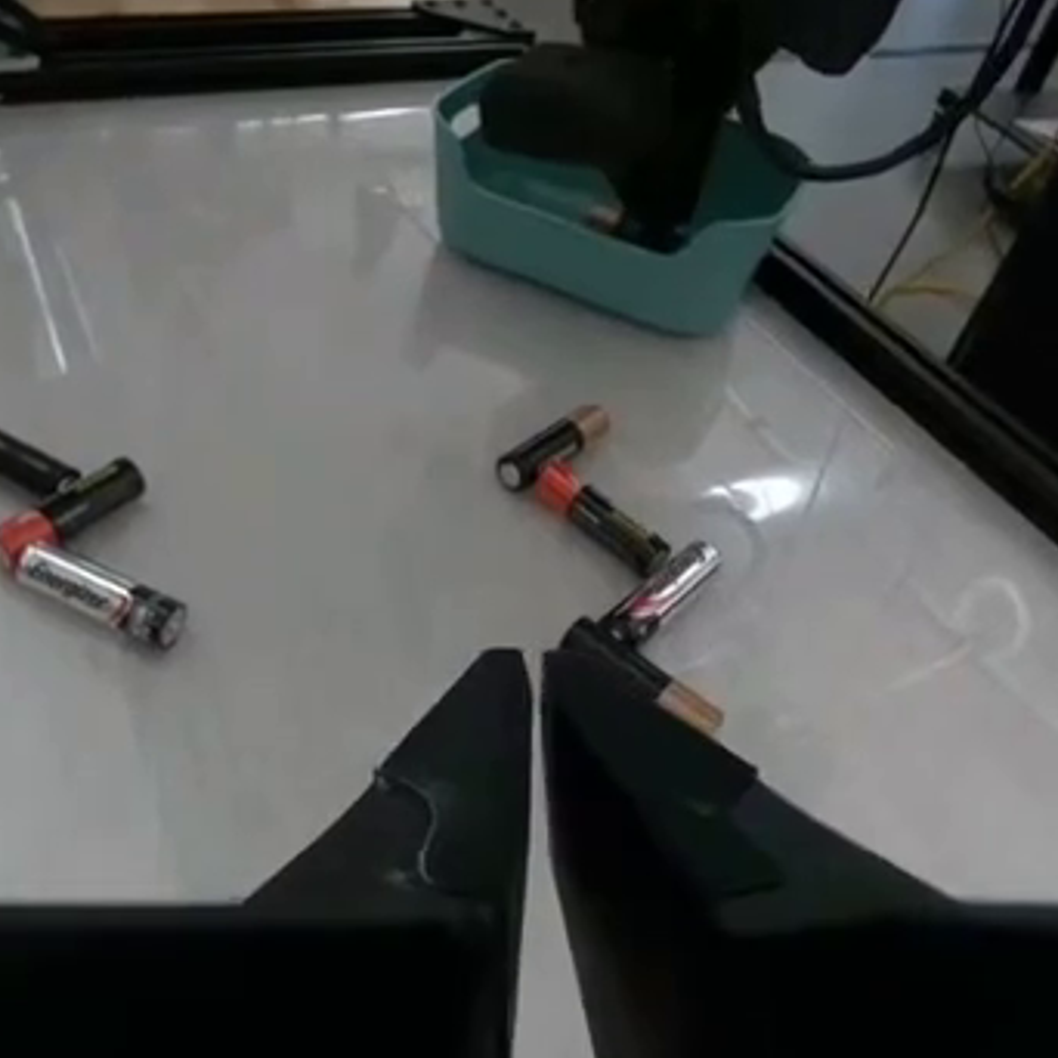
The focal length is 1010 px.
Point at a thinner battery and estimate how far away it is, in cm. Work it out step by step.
Location: (564, 496)
Edge pixels: (538, 473), (657, 562)
Span in pixels = √((657 - 538)² + (562 - 473)²) = 149 px
Actual span ≈ 5.0 cm
Depth = focal length × actual span / span in pixels = 1010 × 5.0 / 149 = 33.9 cm
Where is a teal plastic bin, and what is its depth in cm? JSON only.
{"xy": [542, 236], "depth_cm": 42.0}
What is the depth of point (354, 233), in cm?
46.2
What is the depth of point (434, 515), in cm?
33.5
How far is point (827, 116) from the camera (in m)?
2.929
